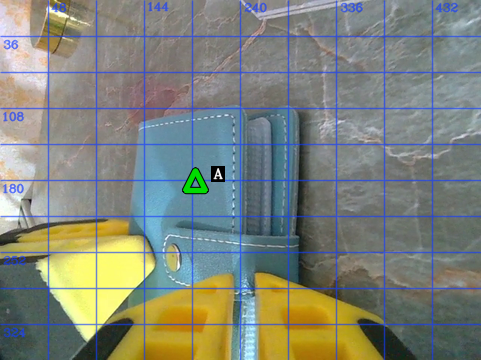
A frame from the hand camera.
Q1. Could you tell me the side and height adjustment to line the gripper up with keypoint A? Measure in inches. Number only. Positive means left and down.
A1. (0.7, -1.0)

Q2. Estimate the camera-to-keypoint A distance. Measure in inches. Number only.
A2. 4.1

